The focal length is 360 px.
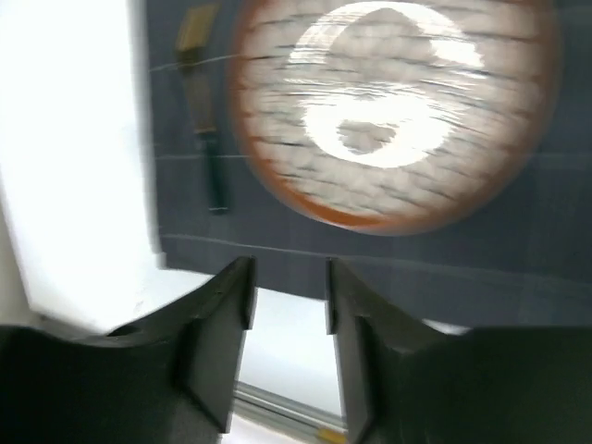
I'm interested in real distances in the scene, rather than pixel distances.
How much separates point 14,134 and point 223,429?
22.13 inches

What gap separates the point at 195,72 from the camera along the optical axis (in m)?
0.337

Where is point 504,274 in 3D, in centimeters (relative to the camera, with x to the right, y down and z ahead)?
(15.2, 4.2, 27.3)

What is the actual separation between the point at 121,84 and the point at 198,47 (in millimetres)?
109

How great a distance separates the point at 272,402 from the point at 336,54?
37.7cm

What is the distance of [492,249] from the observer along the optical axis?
0.273 m

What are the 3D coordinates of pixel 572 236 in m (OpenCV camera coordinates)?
(0.185, 0.012, 0.248)

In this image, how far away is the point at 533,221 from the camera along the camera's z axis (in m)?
0.257

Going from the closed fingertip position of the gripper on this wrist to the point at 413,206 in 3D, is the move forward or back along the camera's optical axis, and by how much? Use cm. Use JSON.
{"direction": "forward", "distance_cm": 13.0}

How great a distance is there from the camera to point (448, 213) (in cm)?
27.8

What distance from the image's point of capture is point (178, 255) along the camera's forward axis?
1.326ft

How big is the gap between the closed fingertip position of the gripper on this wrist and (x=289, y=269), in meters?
0.202

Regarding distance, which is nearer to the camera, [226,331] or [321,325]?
[226,331]

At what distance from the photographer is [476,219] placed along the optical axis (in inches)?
10.70

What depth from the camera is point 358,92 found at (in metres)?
0.280

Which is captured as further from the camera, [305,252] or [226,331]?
[305,252]

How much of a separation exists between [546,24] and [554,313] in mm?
196

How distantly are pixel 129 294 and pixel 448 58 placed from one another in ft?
1.493

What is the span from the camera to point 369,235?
0.309 metres

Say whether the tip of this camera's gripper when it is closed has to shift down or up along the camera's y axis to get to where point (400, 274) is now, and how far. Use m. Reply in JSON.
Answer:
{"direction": "down", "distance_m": 0.027}

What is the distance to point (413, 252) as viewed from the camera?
298mm

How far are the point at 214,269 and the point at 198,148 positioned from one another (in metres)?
0.129

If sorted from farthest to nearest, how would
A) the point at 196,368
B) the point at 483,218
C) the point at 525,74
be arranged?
1. the point at 483,218
2. the point at 525,74
3. the point at 196,368

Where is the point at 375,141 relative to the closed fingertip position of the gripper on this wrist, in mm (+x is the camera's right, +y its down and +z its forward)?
(61, -80, 134)

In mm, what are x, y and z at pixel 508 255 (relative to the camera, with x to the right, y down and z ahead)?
(152, 27, 269)

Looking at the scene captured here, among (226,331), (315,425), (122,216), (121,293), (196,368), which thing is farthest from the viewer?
(121,293)

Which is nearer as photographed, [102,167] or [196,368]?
[196,368]
